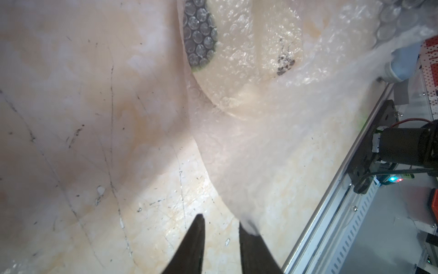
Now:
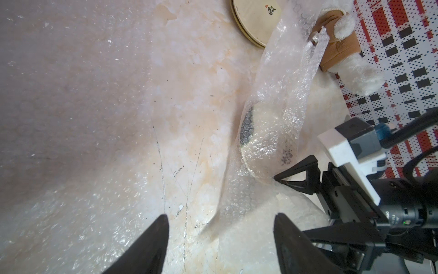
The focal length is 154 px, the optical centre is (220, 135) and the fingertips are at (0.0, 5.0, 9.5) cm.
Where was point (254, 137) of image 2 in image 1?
[214, 39]
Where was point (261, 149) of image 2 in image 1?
[231, 57]
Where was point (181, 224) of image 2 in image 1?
[112, 212]
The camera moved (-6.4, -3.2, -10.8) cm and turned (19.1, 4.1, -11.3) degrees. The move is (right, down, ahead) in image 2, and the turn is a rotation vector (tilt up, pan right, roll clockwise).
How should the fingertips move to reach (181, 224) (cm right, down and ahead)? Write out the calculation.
Same point in image 1: (112, 212)
Lens distortion: small
Without the rotation = (112, 212) rotated by (-19.1, -4.1, 11.3) degrees = (40, 266)
Parallax in x = 40 - 181 = -141 px
Pixels from centre = 40 - 220 = -180 px
Depth = (focal length * move right - pixels from centre * move ahead) / parallax = (154 * (-6.4) - (-180) * (-10.8)) / (-141) = (-985.6 - 1944) / (-141) = -2929.6 / (-141) = 20.8 cm
Right of the camera ≈ -5.3 cm
Down from the camera ≈ 11.2 cm
From the fingertips = (right, down, depth) - fingertips = (-5.3, 11.2, 20.8) - (0.0, 5.0, 9.5) = (-5.3, 6.2, 11.3) cm
Would the fingertips close on that exact spot? no
